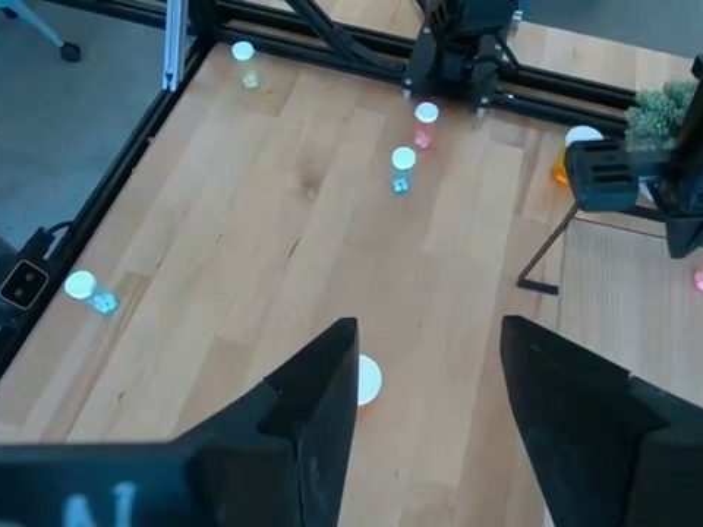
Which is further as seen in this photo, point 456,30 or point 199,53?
point 199,53

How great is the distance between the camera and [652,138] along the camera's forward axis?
19.88 inches

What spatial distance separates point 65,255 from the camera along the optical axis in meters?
0.55

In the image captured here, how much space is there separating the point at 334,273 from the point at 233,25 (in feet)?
1.41

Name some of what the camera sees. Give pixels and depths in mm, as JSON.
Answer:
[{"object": "shelf", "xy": [653, 352], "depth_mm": 348}]

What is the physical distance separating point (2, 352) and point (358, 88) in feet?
1.72

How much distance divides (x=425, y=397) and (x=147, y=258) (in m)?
0.35

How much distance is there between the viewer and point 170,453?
0.04 metres

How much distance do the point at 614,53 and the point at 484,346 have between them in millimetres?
521

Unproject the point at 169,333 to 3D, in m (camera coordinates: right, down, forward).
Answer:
(-0.193, 0.074, 0.520)

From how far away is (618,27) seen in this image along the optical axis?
5.935 feet

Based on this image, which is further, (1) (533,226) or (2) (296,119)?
(2) (296,119)

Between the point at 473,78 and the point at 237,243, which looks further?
the point at 473,78

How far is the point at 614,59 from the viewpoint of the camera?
68.7cm

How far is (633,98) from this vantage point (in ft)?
2.05

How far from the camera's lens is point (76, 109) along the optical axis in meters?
1.74

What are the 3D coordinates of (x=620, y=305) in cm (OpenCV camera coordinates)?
(21.6, 3.3, 36.6)

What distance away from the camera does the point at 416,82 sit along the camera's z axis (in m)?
0.63
